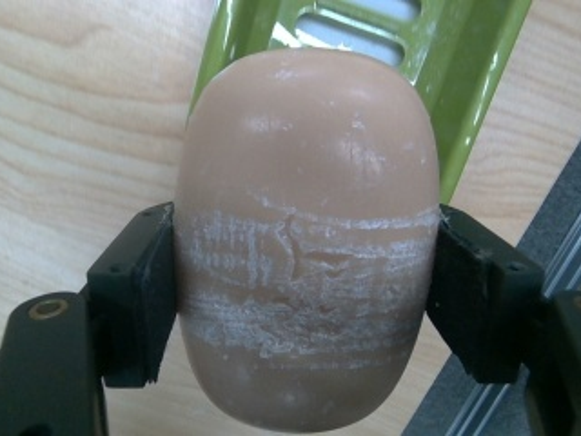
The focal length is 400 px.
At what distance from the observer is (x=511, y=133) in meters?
0.170

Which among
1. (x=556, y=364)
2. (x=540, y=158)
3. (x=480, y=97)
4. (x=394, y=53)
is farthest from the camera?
(x=540, y=158)

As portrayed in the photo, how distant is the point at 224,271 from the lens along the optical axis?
0.077 metres

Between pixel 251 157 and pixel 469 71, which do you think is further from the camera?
pixel 469 71

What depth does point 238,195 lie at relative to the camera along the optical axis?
0.236ft

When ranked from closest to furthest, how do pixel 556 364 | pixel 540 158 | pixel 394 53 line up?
pixel 556 364
pixel 394 53
pixel 540 158

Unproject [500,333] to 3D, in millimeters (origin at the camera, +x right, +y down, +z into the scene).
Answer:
(38, 21, 72)

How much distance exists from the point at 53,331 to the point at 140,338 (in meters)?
0.014

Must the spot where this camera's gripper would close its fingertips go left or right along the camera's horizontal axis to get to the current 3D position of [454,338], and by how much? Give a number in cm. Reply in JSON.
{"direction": "right", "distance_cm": 2.9}

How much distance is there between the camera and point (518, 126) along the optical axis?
0.169 m

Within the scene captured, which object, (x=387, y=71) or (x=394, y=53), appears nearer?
(x=387, y=71)

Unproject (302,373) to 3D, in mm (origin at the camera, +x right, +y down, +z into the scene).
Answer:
(2, 31, 80)

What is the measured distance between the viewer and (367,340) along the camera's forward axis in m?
0.080

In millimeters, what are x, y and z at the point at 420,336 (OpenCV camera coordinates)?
(63, 58, 193)

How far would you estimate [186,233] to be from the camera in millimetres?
80

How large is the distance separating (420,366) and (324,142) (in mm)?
165

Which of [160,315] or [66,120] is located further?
[66,120]

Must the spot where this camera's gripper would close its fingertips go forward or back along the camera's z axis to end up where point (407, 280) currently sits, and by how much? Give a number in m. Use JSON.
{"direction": "back", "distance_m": 0.032}

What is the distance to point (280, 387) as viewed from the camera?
3.17 inches

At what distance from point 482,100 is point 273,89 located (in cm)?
9.1

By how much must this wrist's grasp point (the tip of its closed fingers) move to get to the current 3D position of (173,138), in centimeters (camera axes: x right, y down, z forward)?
(-5.1, -3.8, 4.3)

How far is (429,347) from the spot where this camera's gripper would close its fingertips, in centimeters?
11.9

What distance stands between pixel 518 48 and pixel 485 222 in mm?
73

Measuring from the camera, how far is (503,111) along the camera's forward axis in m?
0.167

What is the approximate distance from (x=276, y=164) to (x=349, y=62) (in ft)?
0.077

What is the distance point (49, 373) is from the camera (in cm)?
5.2
